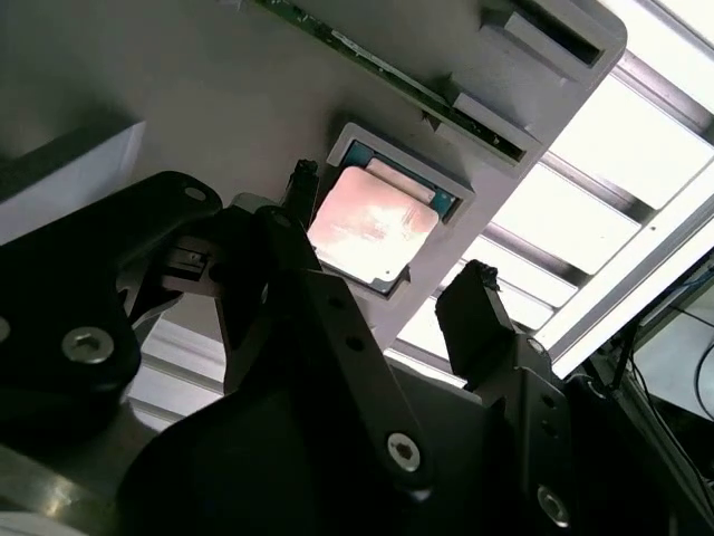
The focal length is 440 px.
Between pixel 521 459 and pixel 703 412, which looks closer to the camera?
pixel 521 459

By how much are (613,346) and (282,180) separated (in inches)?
52.44

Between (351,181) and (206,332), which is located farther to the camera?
(206,332)

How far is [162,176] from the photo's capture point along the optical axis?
10.3 cm

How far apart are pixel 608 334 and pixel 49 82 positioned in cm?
27.7

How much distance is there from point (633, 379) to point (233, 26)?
4.257 ft

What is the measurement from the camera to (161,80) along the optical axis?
0.162 m

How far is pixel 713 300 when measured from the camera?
1069 millimetres

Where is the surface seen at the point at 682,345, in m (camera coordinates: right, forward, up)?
(0.862, 1.153, -0.210)

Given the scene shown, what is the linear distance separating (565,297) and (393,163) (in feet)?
0.386

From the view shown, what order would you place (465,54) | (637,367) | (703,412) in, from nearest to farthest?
(465,54), (637,367), (703,412)

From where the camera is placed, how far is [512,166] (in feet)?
0.493

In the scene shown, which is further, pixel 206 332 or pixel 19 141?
pixel 206 332

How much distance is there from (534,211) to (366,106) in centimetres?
8.8

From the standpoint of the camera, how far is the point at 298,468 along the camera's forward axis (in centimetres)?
6.3

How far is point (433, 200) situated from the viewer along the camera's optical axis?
0.570 ft

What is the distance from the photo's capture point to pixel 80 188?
0.147 m

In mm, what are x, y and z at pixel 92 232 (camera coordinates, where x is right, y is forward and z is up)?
(-48, 80, 6)

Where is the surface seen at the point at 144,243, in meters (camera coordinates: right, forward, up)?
(-0.040, 0.084, 0.004)

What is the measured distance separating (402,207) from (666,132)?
0.111 meters

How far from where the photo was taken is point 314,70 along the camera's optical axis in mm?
159

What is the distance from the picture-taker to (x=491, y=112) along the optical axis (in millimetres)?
144

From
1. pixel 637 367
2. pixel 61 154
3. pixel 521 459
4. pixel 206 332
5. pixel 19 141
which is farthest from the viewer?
pixel 637 367
